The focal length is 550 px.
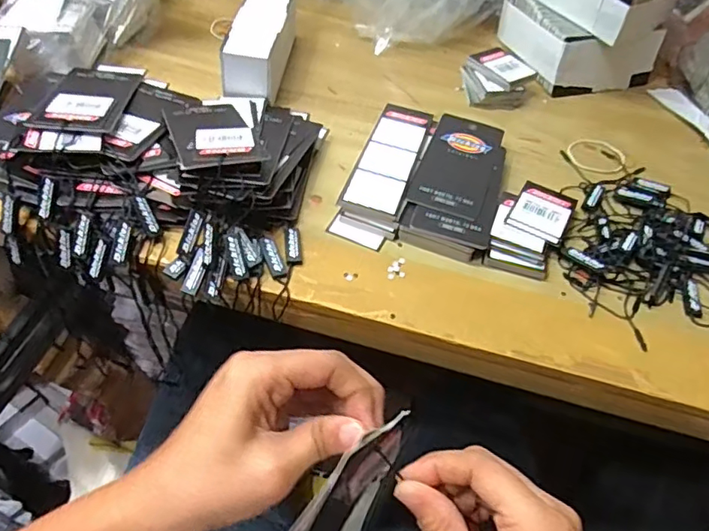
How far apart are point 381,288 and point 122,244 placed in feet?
0.507

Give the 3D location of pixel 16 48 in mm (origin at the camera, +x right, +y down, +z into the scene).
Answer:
(-247, -158, 401)

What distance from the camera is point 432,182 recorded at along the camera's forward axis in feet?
1.230

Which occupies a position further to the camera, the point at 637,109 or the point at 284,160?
the point at 637,109

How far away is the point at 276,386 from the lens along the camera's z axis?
0.230m

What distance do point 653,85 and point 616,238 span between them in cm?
24.1

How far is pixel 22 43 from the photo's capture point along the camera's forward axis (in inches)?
15.85

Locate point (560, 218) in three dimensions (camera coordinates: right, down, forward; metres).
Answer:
(0.137, -0.031, 0.366)

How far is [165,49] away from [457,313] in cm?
35.2

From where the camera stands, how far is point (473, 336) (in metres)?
0.314

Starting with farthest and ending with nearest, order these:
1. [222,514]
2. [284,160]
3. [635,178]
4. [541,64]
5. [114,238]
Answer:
[541,64] > [635,178] > [284,160] > [114,238] > [222,514]

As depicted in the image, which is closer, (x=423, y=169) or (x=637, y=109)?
(x=423, y=169)

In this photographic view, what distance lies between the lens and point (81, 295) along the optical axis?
3.069 feet

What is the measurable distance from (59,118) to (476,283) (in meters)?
0.278

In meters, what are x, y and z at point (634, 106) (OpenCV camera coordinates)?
(0.252, -0.144, 0.495)

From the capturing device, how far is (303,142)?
382mm

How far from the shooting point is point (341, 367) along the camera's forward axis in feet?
0.794

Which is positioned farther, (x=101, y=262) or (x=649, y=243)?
(x=649, y=243)

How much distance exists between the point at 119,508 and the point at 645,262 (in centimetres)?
32.3

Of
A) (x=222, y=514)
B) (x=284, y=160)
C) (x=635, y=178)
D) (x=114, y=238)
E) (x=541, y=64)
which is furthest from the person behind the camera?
(x=541, y=64)

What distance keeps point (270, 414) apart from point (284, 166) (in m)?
0.176

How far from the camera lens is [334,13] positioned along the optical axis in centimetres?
55.2

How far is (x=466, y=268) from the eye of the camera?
1.136ft
